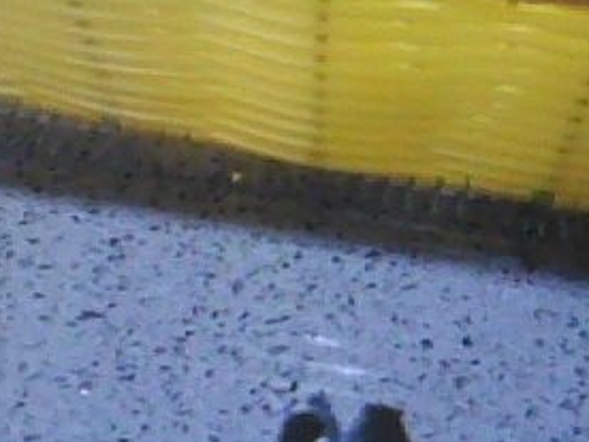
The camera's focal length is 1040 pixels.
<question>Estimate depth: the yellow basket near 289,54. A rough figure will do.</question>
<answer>18 cm.</answer>
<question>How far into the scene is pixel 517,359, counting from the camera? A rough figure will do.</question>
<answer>19 cm.</answer>
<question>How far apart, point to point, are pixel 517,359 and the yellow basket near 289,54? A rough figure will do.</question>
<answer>7 cm.</answer>
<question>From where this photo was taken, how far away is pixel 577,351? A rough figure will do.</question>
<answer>19 cm.</answer>
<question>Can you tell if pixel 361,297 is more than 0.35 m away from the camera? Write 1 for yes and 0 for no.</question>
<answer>0</answer>
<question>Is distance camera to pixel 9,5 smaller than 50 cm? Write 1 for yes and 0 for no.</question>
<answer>1</answer>
